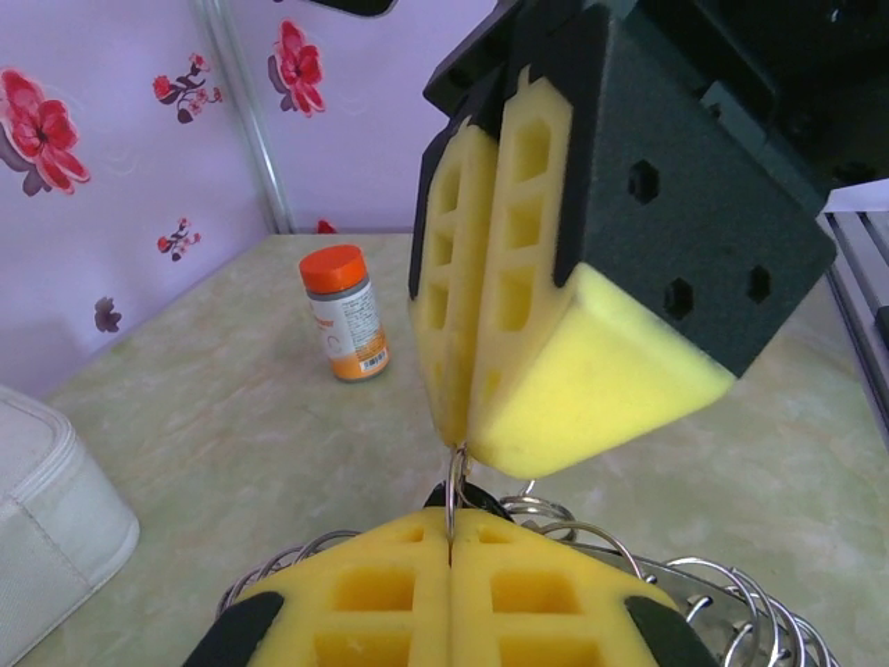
Input: Tell me: right or left, which direction moves the gripper away from the bottle?
Output: right
Input: To reach the bottle, does the white rounded fabric case near (70, 531) need to go left or right, judging by the image?
Output: right
Input: Should the gripper move down or up in the image to stay away from the white rounded fabric case near (70, 531)?
Output: up
Input: In the direction the gripper is pointing, would moving 7 centimetres leave the fingertips short of the white rounded fabric case near (70, 531)?
Output: yep
Input: Taking the white rounded fabric case near (70, 531) as the starting point, is the bottle up or down in the frame?
Output: up
